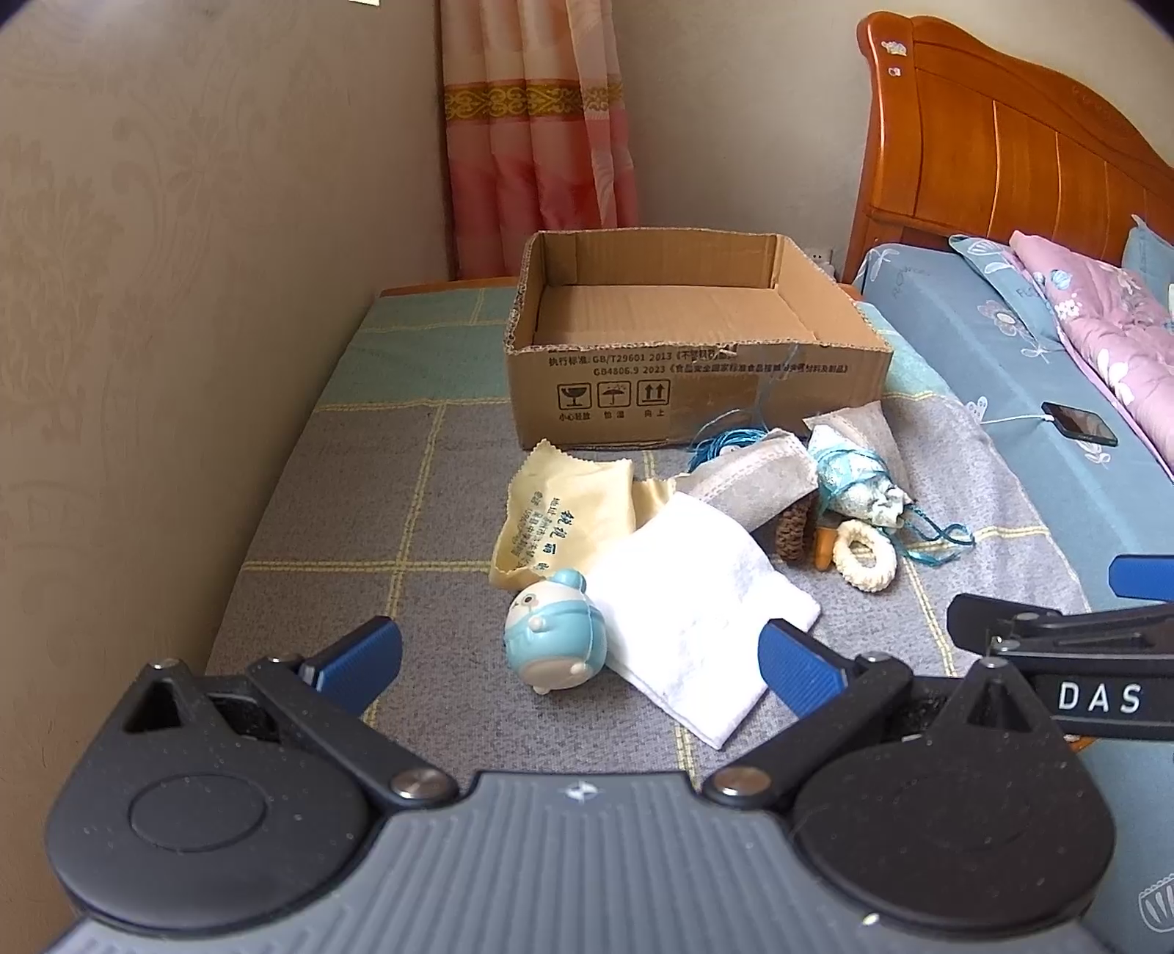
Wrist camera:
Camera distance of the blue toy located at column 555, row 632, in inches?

8.6 inches

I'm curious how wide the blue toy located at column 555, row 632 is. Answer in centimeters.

4.5 centimeters

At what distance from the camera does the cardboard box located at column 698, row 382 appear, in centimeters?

32.3 centimeters

